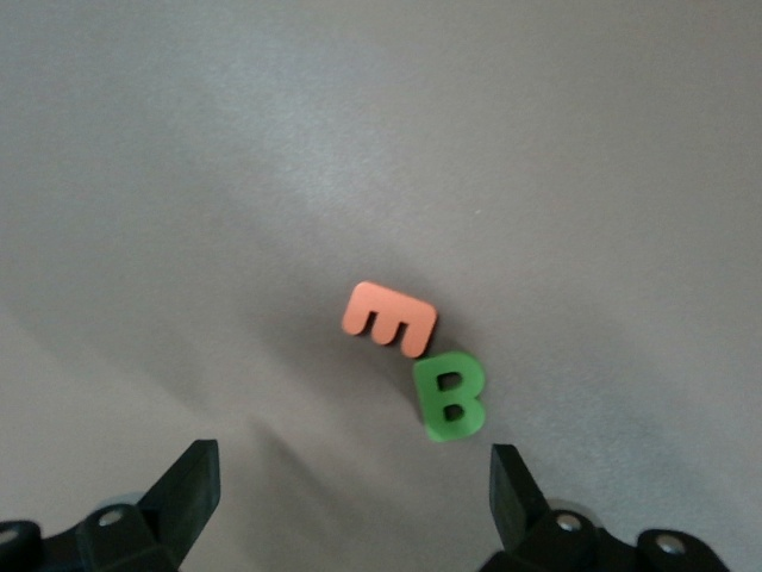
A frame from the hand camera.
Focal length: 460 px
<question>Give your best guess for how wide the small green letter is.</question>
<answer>Approximately 23 mm</answer>
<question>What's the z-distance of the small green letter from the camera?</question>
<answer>Approximately 171 mm</answer>
